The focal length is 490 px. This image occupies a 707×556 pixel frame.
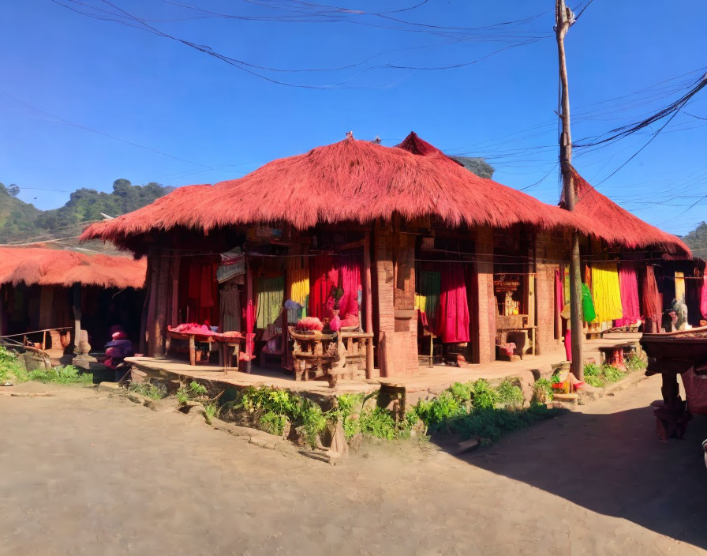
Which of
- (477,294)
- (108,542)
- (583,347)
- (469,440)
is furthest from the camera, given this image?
(583,347)

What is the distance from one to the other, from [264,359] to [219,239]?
9.19 feet

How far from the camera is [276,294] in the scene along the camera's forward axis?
9023 millimetres

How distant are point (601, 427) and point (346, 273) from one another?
4.75 metres

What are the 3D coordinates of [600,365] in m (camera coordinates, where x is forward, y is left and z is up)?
(11.88, -5.97, -2.10)

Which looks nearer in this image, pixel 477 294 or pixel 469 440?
pixel 469 440

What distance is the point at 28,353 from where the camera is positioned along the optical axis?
12523mm

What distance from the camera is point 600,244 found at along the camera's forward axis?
13.8 metres

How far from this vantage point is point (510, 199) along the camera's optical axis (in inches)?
388

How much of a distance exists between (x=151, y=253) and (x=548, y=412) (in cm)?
845

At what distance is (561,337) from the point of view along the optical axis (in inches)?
477

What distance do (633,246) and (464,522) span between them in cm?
1118

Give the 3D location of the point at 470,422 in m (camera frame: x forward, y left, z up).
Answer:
(7.37, -1.75, -2.17)

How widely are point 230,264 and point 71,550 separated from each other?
19.2 ft

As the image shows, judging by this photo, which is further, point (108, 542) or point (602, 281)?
point (602, 281)

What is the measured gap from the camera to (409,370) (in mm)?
8633

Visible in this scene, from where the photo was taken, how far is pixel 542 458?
6.41m

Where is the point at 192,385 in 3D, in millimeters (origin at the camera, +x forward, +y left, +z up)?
(8398, 2751, -1836)

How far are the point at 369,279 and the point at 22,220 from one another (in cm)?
6453

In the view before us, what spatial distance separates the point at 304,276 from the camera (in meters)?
8.88

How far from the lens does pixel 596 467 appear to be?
19.5 ft

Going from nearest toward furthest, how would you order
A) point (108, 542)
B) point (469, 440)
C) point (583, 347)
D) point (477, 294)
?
1. point (108, 542)
2. point (469, 440)
3. point (477, 294)
4. point (583, 347)

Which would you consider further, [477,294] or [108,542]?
[477,294]
